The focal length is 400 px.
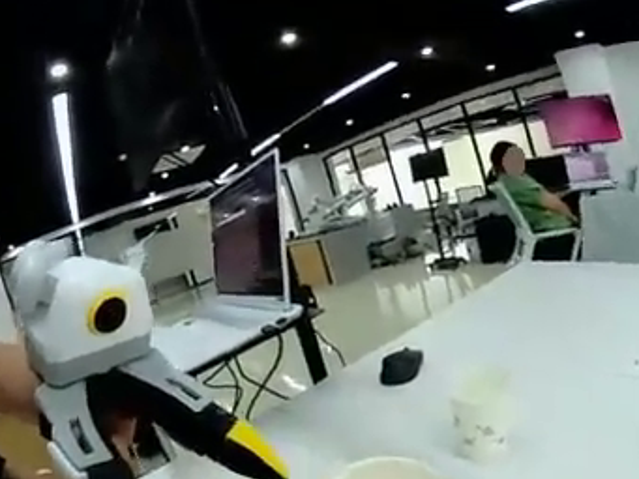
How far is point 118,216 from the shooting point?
5097 millimetres

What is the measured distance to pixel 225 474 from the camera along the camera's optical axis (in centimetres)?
43.9

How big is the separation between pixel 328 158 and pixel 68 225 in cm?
403.6

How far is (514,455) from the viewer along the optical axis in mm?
336

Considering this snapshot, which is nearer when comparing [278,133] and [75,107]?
[75,107]

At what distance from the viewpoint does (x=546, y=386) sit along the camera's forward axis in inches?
17.69

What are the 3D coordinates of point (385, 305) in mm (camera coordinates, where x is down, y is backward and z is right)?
(582, -3465, 589)

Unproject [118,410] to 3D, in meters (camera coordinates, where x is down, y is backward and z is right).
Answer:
(0.112, -0.225, -0.137)

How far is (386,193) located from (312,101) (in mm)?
1668

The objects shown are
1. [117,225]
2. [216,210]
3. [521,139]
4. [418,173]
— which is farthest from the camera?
[117,225]

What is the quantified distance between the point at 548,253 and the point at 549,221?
0.183m

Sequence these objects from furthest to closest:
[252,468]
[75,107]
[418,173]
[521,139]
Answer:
[521,139] → [418,173] → [75,107] → [252,468]

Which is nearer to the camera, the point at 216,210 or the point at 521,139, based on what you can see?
the point at 216,210

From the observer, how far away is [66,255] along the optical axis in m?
0.206

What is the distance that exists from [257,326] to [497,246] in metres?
3.565

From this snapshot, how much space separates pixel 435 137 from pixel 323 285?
2671mm

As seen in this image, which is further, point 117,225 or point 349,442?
point 117,225

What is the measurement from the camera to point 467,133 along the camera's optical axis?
16.865ft

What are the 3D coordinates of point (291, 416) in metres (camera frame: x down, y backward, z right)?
(0.272, -0.564, -0.042)

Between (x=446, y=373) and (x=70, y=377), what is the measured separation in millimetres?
540

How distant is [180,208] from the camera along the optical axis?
5294mm

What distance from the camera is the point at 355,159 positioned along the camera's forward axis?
223.51 inches

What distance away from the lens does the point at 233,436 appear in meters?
0.203
